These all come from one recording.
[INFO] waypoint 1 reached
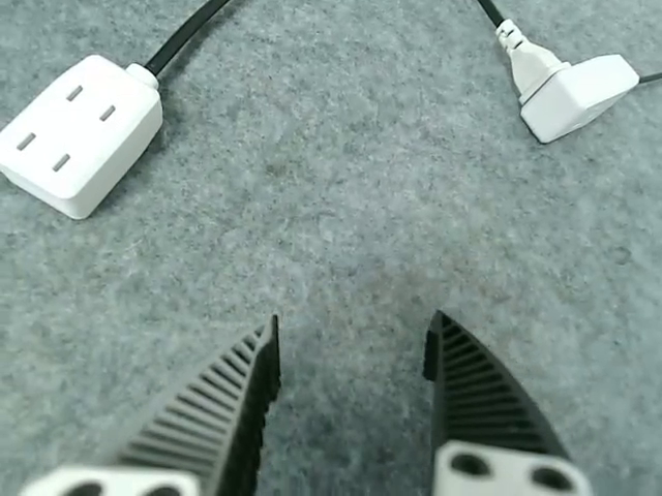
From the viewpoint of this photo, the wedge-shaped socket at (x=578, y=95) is 17.9 centimetres away.
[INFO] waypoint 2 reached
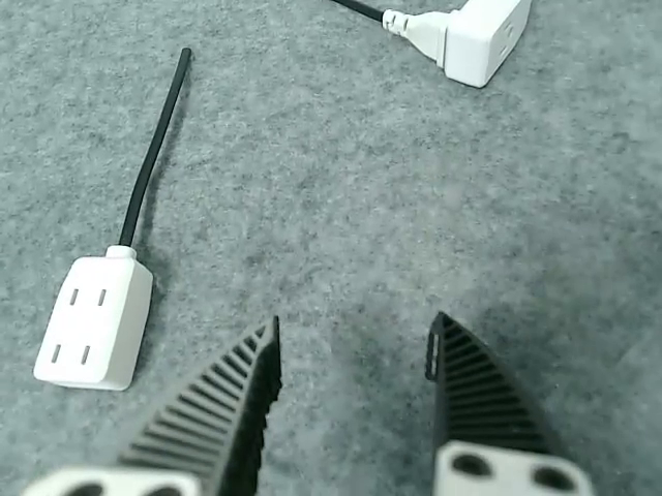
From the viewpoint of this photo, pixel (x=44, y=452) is 16.1 centimetres away.
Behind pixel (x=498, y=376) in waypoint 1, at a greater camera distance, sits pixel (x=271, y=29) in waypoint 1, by 8.0 centimetres.
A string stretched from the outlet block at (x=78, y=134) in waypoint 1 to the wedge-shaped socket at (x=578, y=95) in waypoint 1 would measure 17.5 centimetres.
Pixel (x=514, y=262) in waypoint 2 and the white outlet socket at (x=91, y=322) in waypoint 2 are 14.6 centimetres apart.
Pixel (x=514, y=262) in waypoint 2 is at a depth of 16.2 centimetres.
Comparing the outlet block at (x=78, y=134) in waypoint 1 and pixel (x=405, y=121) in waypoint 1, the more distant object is pixel (x=405, y=121) in waypoint 1.
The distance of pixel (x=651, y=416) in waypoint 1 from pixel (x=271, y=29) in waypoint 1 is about 20.0 centimetres.
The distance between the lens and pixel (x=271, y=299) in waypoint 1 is 15.0 centimetres.
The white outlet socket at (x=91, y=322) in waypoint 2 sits 15.9 centimetres from the camera.
